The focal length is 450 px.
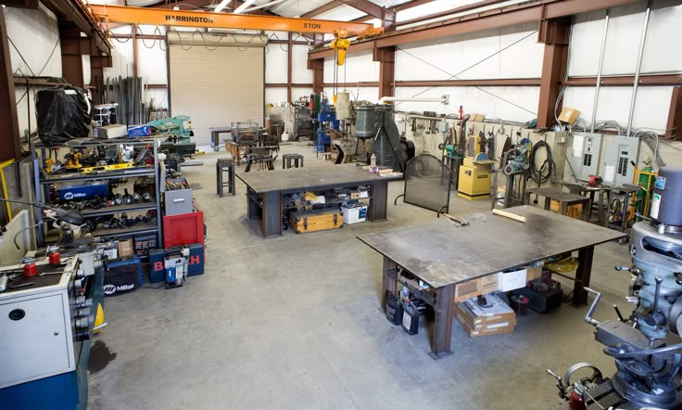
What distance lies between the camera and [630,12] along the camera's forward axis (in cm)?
620

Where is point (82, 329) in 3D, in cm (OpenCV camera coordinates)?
(-137, 66, 238)

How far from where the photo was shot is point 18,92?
493cm

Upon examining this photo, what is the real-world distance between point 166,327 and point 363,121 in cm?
595

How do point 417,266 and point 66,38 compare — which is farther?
point 66,38

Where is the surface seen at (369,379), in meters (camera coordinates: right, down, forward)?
(0.19, 1.18, 3.04)

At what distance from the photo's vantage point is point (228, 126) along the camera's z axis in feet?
49.4

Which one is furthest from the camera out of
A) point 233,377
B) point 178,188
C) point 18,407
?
point 178,188

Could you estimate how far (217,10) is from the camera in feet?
32.5

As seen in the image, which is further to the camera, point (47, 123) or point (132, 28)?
point (132, 28)

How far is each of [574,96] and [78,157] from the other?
7.02 m

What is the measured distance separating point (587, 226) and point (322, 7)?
429 inches

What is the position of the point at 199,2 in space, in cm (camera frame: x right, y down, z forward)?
(-425, -610, 1349)

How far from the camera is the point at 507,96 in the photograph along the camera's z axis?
27.5ft

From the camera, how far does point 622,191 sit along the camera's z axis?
5.71 m

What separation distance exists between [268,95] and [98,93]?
666 centimetres

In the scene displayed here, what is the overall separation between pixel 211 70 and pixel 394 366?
13.3 m

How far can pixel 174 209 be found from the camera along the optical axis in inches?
183

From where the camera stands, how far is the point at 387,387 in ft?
9.73

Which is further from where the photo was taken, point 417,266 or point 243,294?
point 243,294

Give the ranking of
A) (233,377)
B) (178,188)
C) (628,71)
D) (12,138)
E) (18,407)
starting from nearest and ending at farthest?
(18,407), (233,377), (12,138), (178,188), (628,71)

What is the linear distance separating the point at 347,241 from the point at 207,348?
272 centimetres

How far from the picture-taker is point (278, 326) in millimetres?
3707
